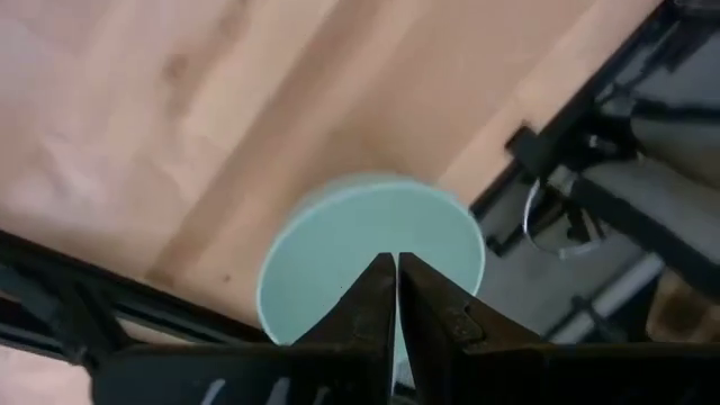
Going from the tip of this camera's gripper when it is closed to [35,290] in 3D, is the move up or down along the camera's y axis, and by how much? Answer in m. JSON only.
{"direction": "down", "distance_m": 0.034}

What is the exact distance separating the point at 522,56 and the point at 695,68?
13.8 centimetres

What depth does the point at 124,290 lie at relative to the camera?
0.257 metres

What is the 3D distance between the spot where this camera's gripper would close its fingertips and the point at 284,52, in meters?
0.174

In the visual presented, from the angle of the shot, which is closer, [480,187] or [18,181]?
[18,181]

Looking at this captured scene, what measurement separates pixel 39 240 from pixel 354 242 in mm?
209

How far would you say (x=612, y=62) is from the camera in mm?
289

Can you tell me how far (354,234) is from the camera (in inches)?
10.61

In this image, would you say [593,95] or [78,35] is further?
[593,95]

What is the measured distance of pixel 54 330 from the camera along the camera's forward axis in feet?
0.753

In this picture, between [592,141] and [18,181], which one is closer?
[18,181]

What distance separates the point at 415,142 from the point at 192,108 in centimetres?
15.6

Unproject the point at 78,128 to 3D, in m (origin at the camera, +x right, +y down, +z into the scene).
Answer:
(-0.170, -0.046, 0.215)

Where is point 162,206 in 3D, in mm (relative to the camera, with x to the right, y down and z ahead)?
(-137, 0, 248)

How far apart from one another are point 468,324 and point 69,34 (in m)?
0.248

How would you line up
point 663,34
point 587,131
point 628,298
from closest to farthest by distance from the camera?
1. point 663,34
2. point 587,131
3. point 628,298

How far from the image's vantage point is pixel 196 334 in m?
0.281

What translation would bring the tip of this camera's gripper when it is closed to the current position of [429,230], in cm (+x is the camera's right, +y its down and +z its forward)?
(3.7, -0.2, 15.3)

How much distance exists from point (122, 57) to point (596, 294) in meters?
1.703

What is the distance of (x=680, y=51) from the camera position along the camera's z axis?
0.260 metres

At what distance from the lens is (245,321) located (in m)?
0.310

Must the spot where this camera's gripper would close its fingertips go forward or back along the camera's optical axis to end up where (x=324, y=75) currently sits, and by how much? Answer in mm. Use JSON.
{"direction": "forward", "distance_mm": 129}

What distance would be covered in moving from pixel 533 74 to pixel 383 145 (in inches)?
5.12

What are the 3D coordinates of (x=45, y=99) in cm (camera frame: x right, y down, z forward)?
(-18.0, -6.0, 20.4)

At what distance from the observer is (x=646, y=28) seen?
27.4 cm

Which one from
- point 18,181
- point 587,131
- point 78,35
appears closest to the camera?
point 78,35

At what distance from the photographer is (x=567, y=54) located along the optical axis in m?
0.279
